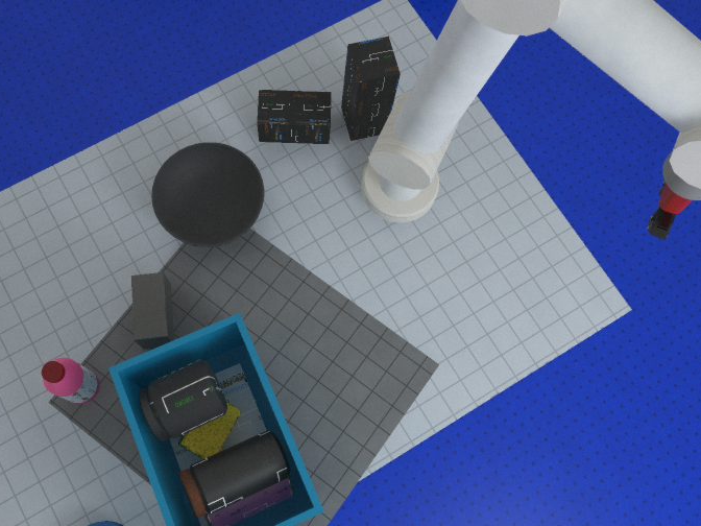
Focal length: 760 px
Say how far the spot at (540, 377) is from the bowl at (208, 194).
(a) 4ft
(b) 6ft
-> (a)
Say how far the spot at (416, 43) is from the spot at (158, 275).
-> 2ft
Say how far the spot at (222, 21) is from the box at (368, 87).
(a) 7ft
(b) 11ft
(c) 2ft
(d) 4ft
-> (d)
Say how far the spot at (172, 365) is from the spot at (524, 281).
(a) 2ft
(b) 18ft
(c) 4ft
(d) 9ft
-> (a)
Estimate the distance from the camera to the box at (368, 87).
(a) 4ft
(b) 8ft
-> (a)
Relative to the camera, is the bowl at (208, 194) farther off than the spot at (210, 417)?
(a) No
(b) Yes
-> (b)
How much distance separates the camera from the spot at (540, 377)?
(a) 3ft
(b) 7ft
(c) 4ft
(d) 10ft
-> (b)
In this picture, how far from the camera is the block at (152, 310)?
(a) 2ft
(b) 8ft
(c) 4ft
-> (c)
